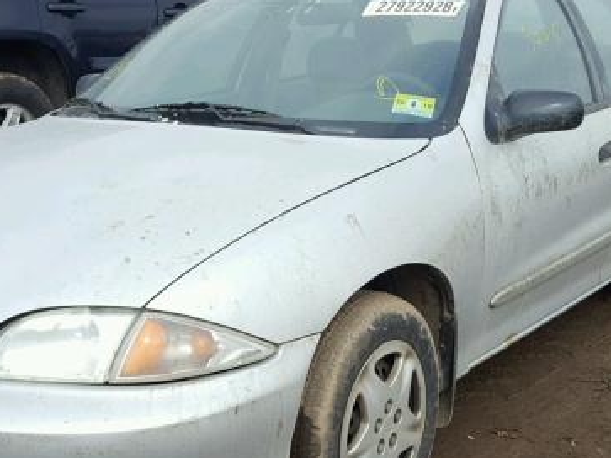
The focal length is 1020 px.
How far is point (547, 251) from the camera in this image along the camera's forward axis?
3.51 m

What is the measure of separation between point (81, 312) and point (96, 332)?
0.20 feet

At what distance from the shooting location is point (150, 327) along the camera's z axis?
220 cm

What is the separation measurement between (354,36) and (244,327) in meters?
1.56

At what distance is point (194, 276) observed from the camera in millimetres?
2284

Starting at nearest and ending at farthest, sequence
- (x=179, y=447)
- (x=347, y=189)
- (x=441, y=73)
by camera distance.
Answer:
(x=179, y=447) → (x=347, y=189) → (x=441, y=73)

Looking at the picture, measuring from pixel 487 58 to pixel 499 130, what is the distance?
27 cm

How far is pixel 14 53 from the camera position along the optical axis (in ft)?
20.1

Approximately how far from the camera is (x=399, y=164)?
2907mm

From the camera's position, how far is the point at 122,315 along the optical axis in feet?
7.24

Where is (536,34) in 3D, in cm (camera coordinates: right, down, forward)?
(82, -70, 377)

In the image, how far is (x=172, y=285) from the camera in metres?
2.26

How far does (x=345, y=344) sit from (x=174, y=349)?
1.63 ft

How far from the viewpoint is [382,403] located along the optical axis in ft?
8.85

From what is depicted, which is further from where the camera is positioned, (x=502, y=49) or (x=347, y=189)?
(x=502, y=49)

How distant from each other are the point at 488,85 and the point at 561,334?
5.23ft

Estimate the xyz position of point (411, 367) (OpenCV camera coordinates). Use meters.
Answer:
(0.29, 0.38, 2.80)

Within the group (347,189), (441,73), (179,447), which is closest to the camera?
(179,447)

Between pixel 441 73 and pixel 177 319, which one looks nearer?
pixel 177 319

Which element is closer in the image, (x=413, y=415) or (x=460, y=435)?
(x=413, y=415)

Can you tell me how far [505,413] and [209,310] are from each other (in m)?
1.77

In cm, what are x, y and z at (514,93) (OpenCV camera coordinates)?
(66, -43, 330)

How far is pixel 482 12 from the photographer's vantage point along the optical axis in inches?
136
